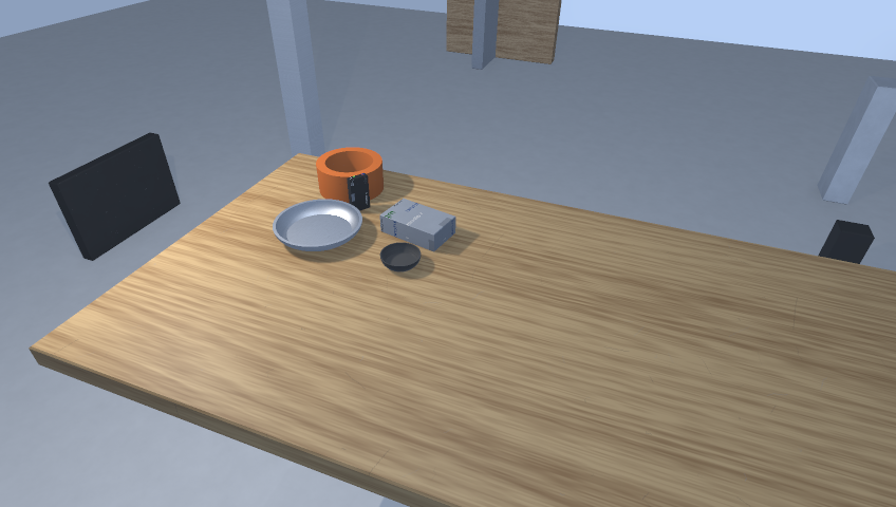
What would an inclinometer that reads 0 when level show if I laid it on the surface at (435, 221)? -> Around 0°.
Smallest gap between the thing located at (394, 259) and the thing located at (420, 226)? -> Around 2.0 cm.
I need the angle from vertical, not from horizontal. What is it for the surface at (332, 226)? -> Around 90°.
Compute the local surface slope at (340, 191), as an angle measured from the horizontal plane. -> Around 90°.
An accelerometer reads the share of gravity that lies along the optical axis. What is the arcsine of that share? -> Around 36°.
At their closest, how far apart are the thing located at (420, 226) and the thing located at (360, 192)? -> Around 5.5 cm.
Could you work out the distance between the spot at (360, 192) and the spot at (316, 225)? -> Around 8.4 cm.
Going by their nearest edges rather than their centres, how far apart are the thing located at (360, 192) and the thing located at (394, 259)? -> Around 12.3 cm.
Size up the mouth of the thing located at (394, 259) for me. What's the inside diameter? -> Around 5.2 cm.
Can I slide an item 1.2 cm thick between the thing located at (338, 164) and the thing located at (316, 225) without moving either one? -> Yes.
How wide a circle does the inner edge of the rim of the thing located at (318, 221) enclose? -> Around 11.6 cm.
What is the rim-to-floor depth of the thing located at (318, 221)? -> Around 1.7 cm.
